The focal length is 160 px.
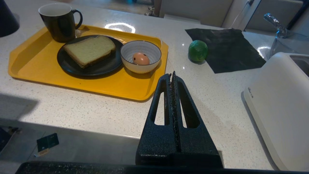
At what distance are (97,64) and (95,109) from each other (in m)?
0.154

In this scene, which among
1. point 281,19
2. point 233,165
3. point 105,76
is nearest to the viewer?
point 233,165

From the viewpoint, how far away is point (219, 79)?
491mm

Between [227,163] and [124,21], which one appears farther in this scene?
[124,21]

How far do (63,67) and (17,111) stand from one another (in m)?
0.152

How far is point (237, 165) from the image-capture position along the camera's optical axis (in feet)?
1.057

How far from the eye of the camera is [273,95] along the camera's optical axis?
33.1 centimetres

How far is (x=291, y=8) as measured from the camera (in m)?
1.816

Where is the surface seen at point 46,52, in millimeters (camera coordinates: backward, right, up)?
(-490, -345, 112)

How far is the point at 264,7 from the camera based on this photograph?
1.841 meters

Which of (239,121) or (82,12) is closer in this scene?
(239,121)

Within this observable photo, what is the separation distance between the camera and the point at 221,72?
51.1cm

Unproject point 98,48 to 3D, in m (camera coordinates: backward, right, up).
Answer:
(-0.486, -0.177, 0.122)

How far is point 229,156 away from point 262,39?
61.1 cm

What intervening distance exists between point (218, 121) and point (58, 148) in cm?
117.1

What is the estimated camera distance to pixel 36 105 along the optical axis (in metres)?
0.365

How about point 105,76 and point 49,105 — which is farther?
point 105,76

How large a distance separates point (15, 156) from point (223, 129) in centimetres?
134.5

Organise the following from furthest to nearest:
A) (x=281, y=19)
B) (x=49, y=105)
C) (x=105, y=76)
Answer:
1. (x=281, y=19)
2. (x=105, y=76)
3. (x=49, y=105)

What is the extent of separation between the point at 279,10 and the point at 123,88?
92.48 inches

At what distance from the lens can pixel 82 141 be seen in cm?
115.3

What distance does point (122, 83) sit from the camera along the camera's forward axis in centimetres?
43.6

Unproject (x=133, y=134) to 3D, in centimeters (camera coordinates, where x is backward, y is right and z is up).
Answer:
(-34.2, -4.7, -10.4)
